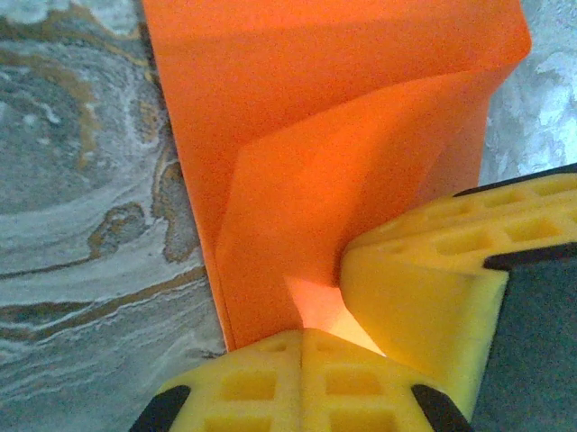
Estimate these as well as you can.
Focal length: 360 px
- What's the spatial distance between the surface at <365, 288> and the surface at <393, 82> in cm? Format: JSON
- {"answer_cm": 4.8}
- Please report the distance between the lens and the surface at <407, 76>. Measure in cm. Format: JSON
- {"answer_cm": 8.2}
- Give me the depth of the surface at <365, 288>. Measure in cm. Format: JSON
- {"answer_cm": 8.1}
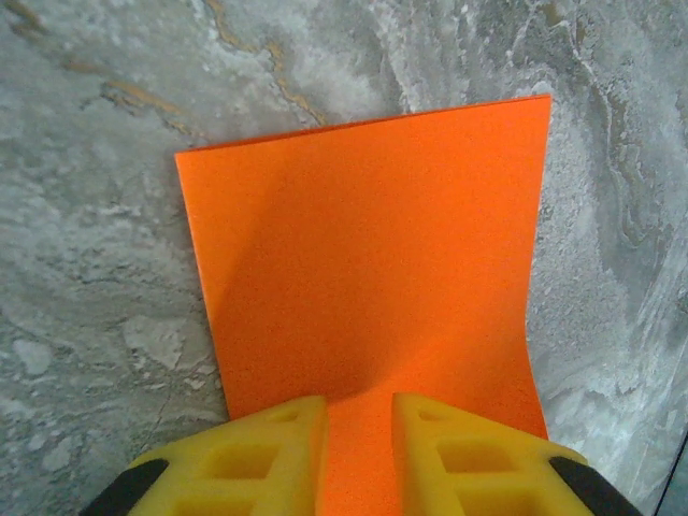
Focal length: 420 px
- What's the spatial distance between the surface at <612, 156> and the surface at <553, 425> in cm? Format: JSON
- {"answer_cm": 11.5}
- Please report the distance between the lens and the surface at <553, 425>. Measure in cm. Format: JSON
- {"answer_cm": 18.3}
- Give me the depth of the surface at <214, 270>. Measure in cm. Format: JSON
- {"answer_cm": 6.7}
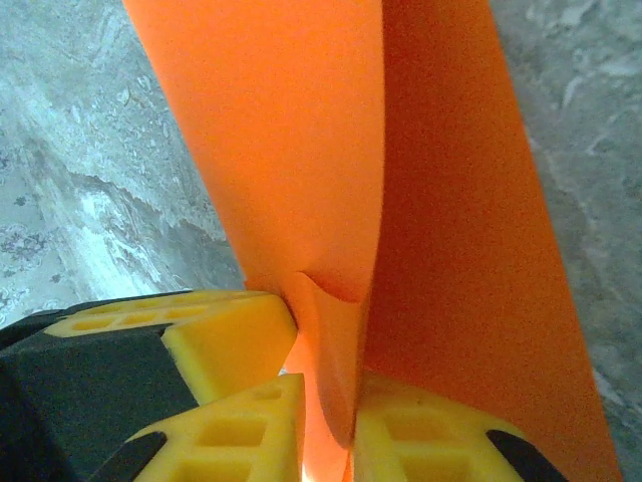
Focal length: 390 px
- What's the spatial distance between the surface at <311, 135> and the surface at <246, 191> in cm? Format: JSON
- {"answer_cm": 3.5}
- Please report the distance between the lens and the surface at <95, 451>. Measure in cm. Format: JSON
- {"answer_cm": 8.9}
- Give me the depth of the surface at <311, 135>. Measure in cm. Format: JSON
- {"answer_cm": 8.4}
